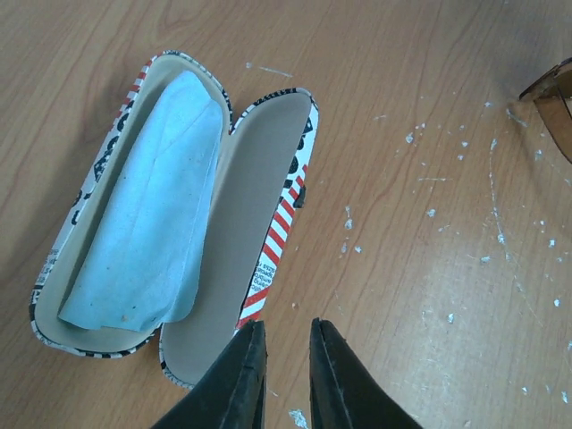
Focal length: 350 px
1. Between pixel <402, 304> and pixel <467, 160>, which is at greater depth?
pixel <467, 160>
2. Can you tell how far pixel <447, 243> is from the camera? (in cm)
22.9 cm
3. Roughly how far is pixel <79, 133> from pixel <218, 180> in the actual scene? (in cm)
9.0 cm
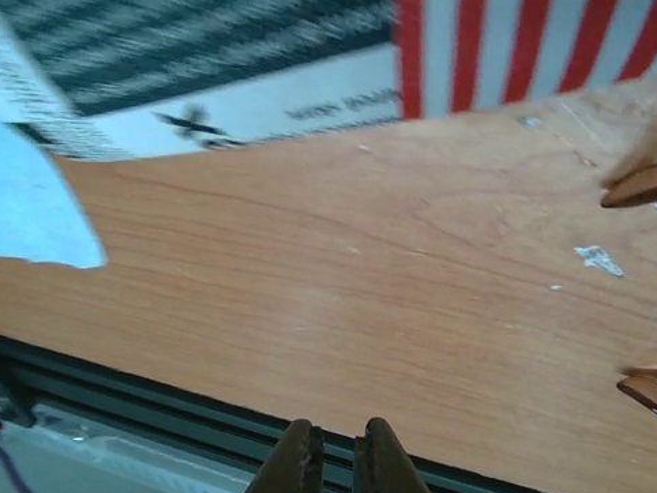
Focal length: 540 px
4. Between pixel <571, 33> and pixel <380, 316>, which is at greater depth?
pixel <380, 316>
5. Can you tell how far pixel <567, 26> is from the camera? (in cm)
7.3 cm
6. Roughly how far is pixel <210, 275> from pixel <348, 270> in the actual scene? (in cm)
5.3 cm
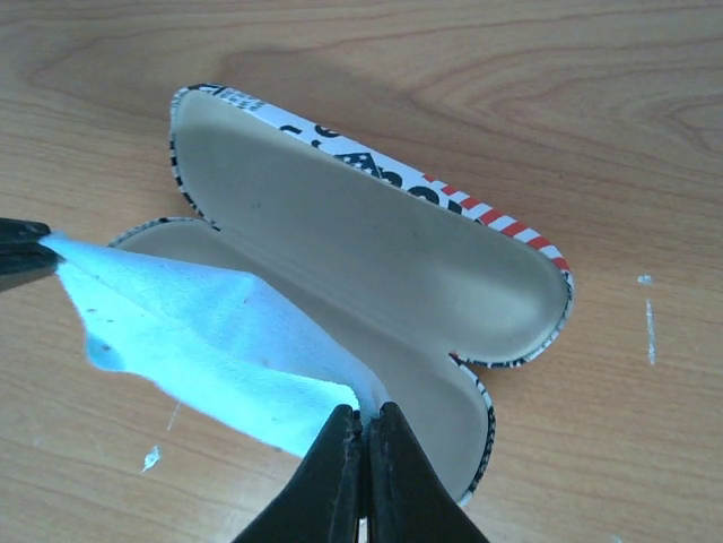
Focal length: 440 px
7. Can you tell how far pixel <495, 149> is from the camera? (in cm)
17.8 cm
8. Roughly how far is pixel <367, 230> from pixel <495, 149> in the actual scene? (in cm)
6.1 cm
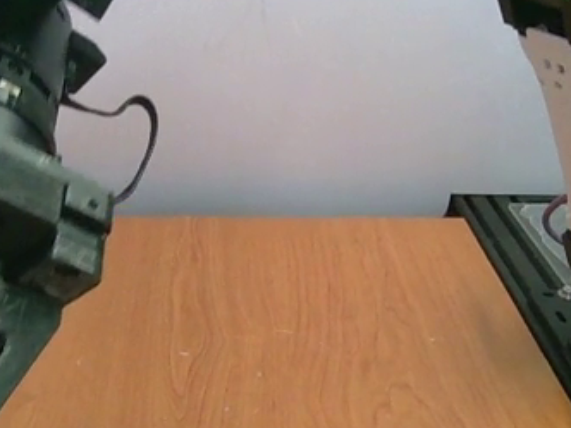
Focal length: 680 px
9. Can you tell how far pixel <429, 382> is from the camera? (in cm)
56.2 cm
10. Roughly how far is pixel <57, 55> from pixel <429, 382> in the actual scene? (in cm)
42.3 cm
